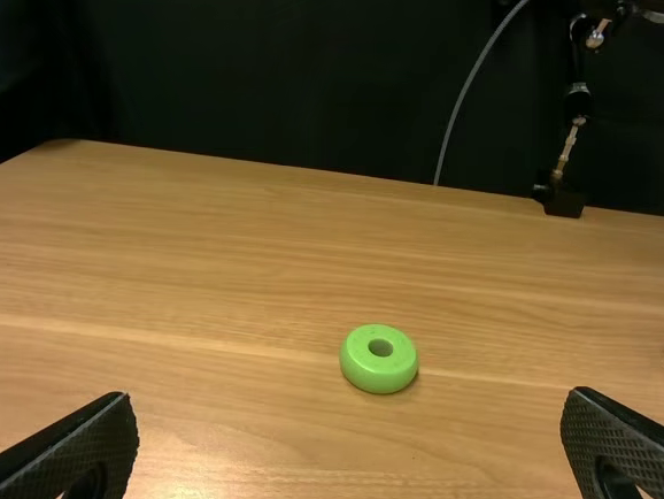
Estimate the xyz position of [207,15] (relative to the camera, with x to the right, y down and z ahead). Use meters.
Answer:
(-0.173, -0.325, 0.627)

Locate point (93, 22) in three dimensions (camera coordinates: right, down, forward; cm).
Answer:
(-34.0, -32.4, 64.6)

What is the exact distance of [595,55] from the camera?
24.45 inches

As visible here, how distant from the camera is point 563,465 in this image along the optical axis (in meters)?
0.26

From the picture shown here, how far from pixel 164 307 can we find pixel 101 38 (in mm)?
516

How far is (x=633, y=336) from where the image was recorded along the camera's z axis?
370 mm

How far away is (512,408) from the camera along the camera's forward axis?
0.948 ft

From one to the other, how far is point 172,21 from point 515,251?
55.2 centimetres

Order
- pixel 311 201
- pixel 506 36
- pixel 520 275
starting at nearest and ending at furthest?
pixel 520 275, pixel 311 201, pixel 506 36

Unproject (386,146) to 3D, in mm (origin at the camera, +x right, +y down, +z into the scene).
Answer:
(85, -160, 701)

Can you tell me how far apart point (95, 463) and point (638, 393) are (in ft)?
1.18

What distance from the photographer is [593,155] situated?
68.9cm

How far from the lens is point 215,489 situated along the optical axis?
0.22 m

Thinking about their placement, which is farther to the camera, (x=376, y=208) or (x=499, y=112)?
(x=499, y=112)

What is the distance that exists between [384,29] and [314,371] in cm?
50.7

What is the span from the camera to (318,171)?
1.984 ft

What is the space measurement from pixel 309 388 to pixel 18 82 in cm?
56.8

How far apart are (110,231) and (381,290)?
255mm

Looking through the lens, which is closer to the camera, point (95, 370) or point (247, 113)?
point (95, 370)

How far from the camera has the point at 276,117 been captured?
0.69 meters

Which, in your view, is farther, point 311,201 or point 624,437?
point 311,201

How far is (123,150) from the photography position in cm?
59.5

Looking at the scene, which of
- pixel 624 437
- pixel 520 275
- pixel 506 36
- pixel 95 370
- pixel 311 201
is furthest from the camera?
pixel 506 36
